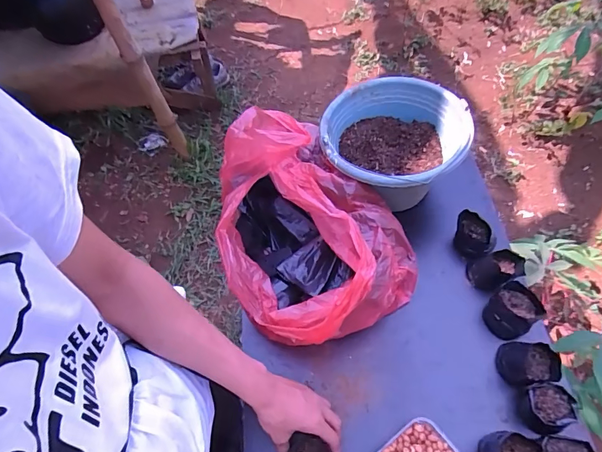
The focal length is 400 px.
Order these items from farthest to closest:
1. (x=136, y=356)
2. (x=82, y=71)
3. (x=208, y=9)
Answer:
(x=208, y=9)
(x=82, y=71)
(x=136, y=356)

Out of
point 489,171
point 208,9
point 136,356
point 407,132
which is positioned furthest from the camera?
point 208,9

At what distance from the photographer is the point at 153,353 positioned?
1.440 feet

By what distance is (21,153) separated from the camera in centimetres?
26.9

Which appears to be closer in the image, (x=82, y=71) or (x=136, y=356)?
(x=136, y=356)

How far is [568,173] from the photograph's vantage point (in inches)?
70.32

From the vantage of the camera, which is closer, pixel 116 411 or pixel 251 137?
pixel 116 411

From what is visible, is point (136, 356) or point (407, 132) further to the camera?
point (407, 132)

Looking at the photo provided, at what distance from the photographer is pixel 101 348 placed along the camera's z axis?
33.5 centimetres

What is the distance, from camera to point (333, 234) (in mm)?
626

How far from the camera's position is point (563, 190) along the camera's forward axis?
1.73m

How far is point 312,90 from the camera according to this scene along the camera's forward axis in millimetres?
2036

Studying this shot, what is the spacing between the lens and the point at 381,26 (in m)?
2.50

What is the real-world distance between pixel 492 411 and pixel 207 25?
226.7cm

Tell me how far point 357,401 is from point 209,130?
1555 mm

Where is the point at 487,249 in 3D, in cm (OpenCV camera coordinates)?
(32.6, 4.1, 69.0)

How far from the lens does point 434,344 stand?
67.0 centimetres

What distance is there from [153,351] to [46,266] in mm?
190

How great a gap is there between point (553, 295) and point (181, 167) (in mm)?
1484

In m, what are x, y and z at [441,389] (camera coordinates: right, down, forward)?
(0.222, 0.258, 0.624)

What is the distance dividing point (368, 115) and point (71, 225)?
623 mm

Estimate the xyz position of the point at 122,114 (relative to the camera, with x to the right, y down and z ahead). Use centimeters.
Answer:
(-81.7, -51.1, 182.8)

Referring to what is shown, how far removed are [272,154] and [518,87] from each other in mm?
1737
